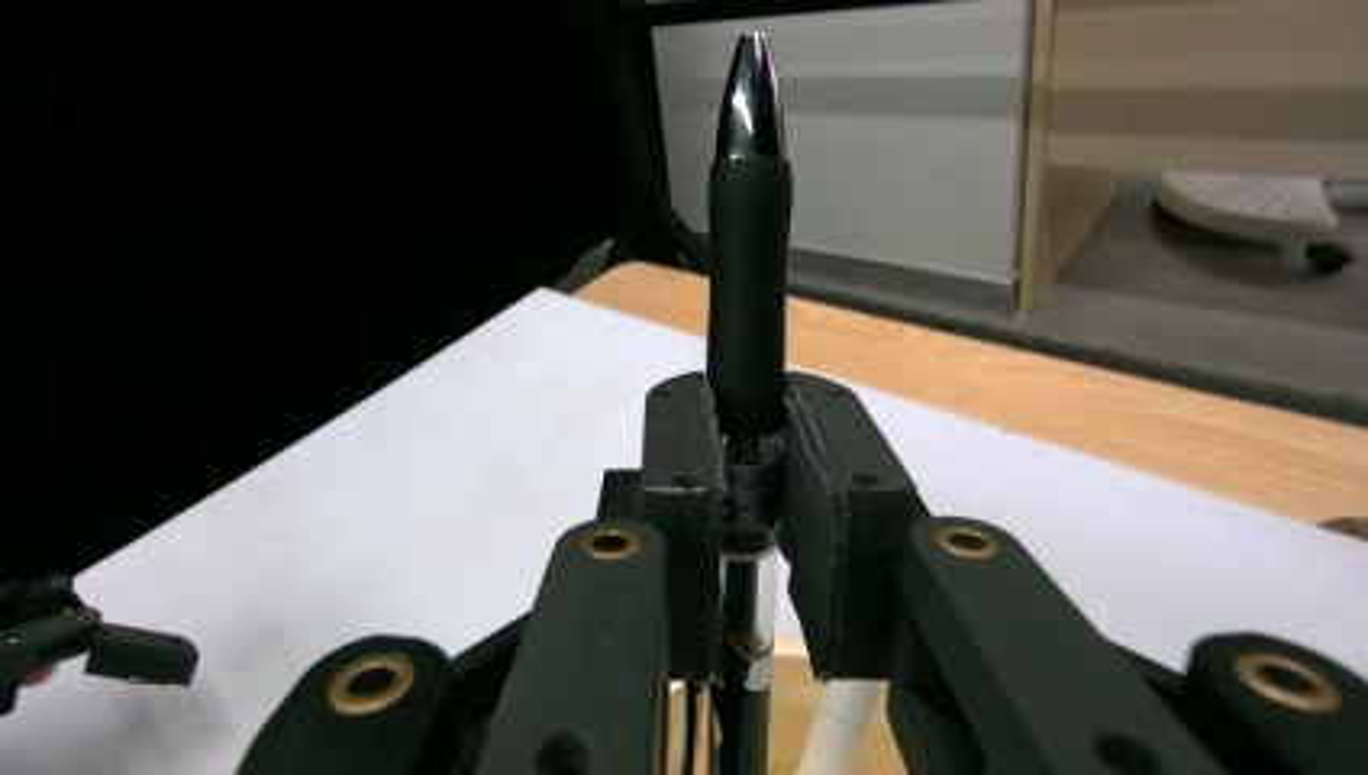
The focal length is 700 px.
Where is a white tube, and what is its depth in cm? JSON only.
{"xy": [846, 702], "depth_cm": 15.7}
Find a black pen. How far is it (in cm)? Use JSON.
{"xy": [753, 175], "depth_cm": 8.8}
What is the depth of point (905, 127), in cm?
142.8
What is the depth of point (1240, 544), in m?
0.28
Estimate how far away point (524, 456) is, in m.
0.43
